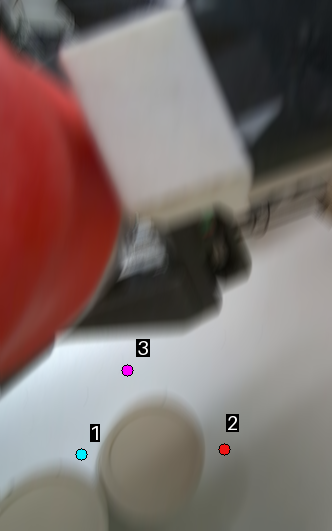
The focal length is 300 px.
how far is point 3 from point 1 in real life 8.1 cm
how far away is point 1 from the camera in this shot 33.7 cm
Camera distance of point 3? 38.1 cm
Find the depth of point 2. 35.5 cm
